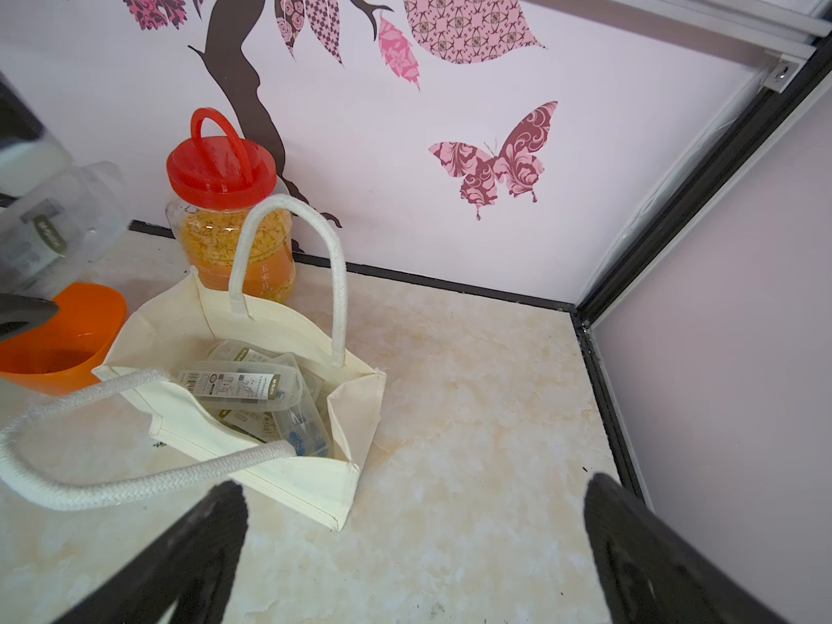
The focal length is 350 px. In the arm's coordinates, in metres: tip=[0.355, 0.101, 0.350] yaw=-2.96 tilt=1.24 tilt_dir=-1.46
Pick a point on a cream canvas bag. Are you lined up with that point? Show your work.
Cream canvas bag: pixel (296, 492)
Spot straight below the gripper: (351, 616)
Offset right in the picture ≈ -0.070 m
Offset up in the picture ≈ 0.087 m
Picture right, in the arm's axes = (cos(yaw), sin(yaw)) = (cos(-2.96), sin(-2.96)) = (-0.984, -0.181)
Picture up, in the arm's axes = (-sin(yaw), cos(yaw)) = (0.181, -0.984)
Move = offset right * picture right + offset up * picture up = -0.070 * (-0.984, -0.181) + 0.087 * (0.181, -0.984) = (0.085, -0.073) m
New position = tip + move = (0.355, 0.101) + (0.085, -0.073) = (0.440, 0.028) m
Length of the move = sqrt(0.085^2 + (-0.073)^2) = 0.112 m
Lined up (within 0.02 m)? 0.112 >= 0.02, so no
